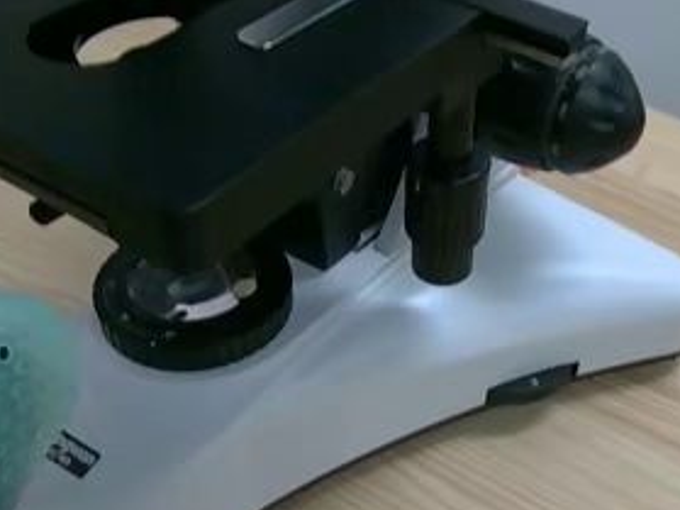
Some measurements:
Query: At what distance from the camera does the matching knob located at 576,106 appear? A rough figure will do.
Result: roughly 30 cm
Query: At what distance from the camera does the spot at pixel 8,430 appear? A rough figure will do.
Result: roughly 11 cm
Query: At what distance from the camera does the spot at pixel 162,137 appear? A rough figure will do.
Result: roughly 22 cm
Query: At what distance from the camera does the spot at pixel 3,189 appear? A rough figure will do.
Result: roughly 52 cm
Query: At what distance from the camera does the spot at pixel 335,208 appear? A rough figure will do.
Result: roughly 30 cm
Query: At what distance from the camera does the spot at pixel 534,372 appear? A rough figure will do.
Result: roughly 39 cm
